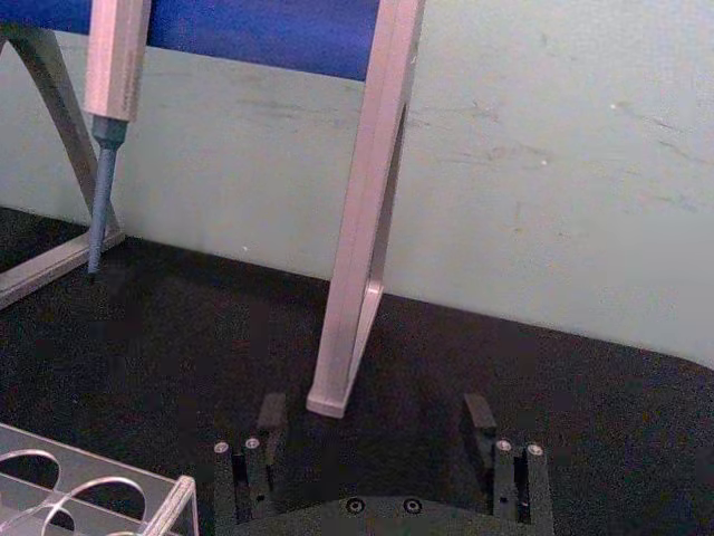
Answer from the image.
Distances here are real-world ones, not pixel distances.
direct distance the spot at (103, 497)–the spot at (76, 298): 20 cm
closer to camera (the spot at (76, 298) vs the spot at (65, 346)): The spot at (65, 346)
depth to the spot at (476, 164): 38 cm
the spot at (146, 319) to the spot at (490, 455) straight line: 30 cm
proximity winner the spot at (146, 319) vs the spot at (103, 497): The spot at (103, 497)
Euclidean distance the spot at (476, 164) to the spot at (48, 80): 35 cm
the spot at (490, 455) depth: 14 cm
